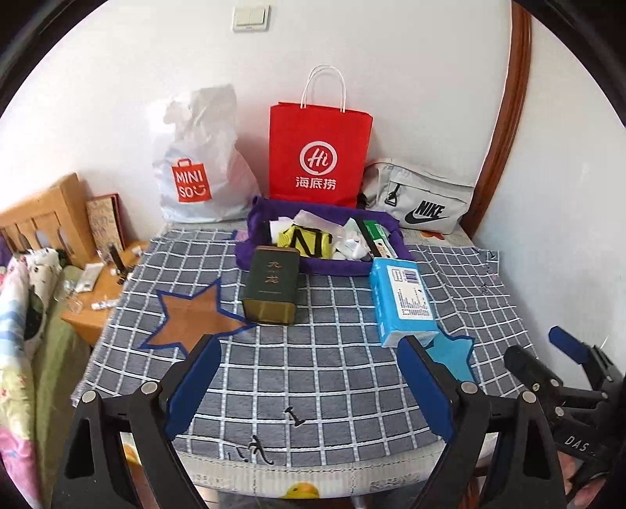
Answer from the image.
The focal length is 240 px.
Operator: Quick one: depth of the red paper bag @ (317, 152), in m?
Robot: roughly 0.496 meters
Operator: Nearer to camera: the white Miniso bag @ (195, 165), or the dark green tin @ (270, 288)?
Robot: the dark green tin
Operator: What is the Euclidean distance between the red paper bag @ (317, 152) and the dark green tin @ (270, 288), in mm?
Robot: roughly 338 millimeters
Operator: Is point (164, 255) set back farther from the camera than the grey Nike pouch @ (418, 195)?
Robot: no
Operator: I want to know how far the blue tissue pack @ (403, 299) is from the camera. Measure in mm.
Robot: roughly 365 millimeters
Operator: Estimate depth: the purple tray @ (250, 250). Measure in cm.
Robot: roughly 42.5 centimeters
